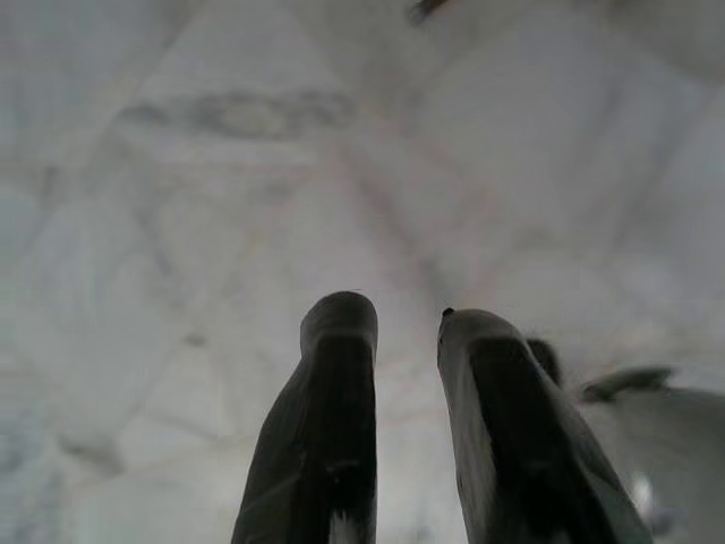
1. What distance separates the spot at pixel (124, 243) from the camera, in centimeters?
74.7 centimeters
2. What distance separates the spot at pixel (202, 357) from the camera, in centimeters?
66.3 centimeters
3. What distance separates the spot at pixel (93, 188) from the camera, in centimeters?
77.3 centimeters
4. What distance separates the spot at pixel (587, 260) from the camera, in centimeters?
59.1 centimeters
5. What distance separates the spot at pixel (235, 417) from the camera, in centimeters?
64.1 centimeters
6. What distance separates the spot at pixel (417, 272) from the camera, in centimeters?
62.2 centimeters
